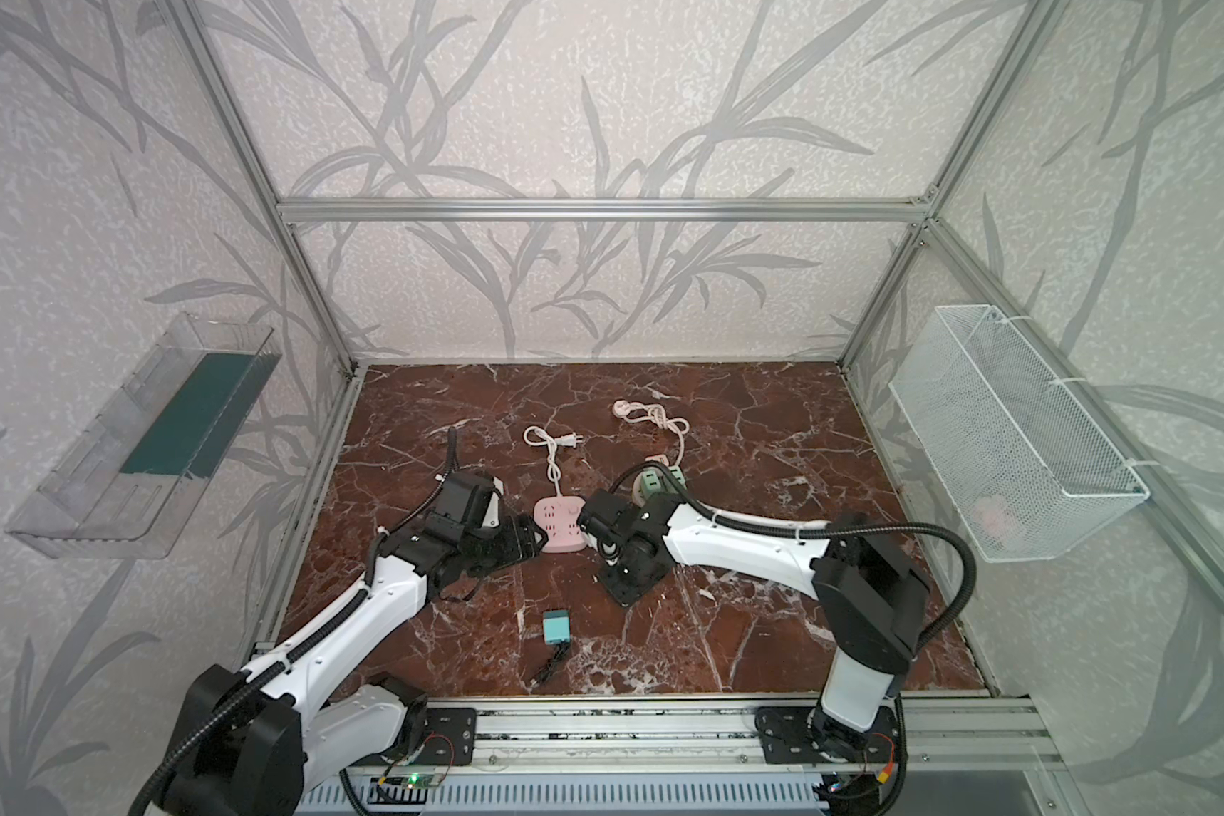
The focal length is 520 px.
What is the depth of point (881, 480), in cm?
104.2
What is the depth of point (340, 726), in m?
0.538
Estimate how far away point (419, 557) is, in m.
0.588
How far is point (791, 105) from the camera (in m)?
0.857
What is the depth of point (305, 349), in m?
1.115
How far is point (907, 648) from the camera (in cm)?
46.3
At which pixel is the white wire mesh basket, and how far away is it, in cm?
(1040, 491), 62.6 cm
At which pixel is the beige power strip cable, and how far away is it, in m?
(630, 410), 1.126 m
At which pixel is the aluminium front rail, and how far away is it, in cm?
(952, 735), 76.9 cm
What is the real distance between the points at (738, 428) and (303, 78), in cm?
99.8
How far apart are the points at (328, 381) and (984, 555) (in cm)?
127.3
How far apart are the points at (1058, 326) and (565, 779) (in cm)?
94.2
